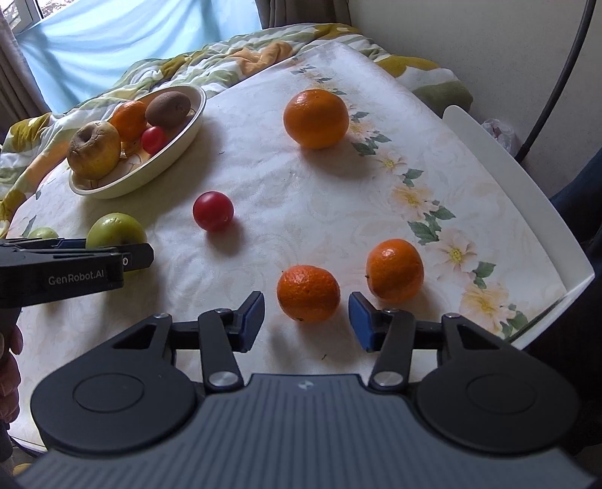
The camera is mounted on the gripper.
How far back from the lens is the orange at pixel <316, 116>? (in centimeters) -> 21.2 cm
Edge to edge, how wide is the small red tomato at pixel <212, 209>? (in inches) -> 1.2 in
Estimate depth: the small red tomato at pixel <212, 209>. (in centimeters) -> 19.3 cm
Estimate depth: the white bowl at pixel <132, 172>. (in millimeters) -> 214 mm
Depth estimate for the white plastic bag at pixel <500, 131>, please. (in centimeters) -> 56.6 cm
